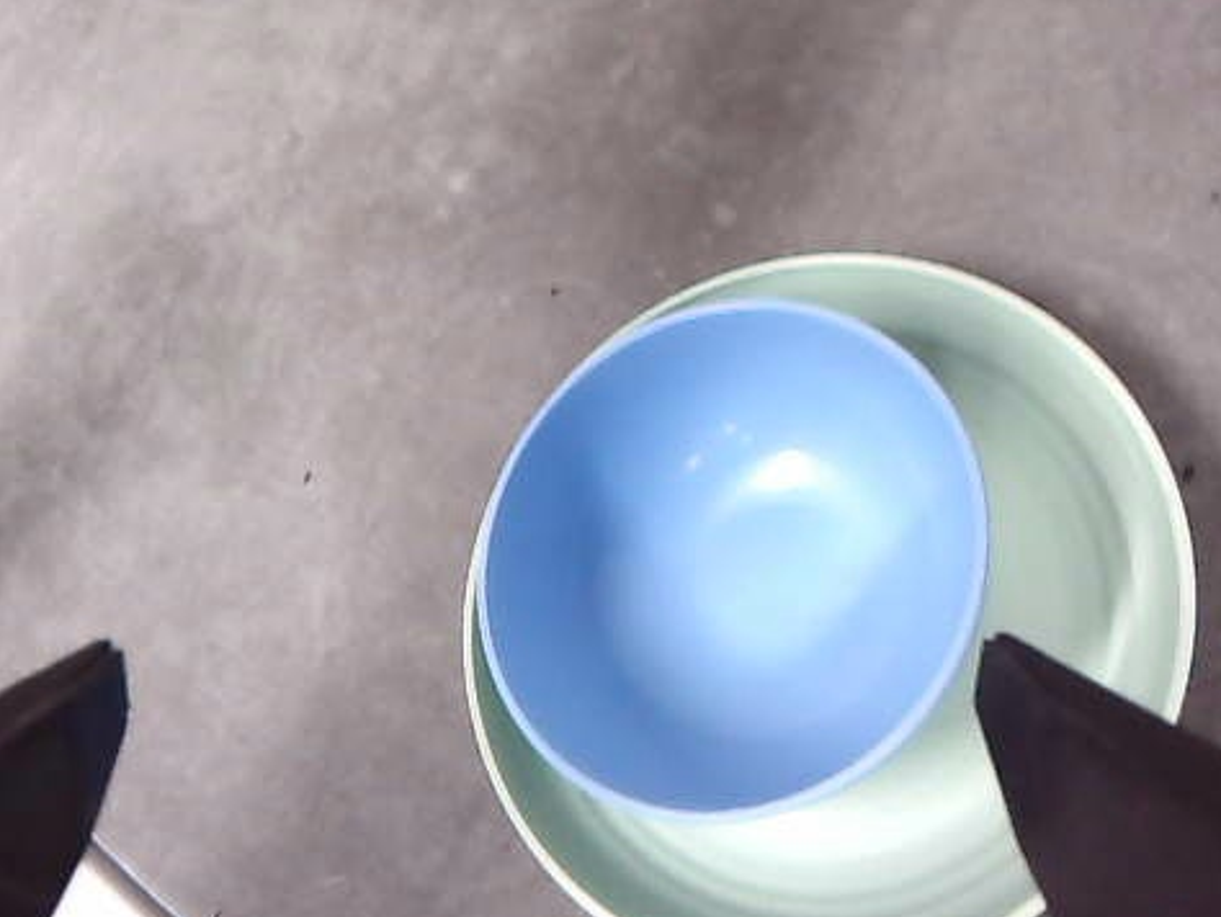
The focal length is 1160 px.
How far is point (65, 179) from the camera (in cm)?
62.5
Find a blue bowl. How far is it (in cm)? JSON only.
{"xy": [732, 565], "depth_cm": 34.6}
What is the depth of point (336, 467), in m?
0.444
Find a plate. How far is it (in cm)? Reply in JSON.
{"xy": [882, 882], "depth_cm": 29.7}
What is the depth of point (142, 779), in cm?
42.6
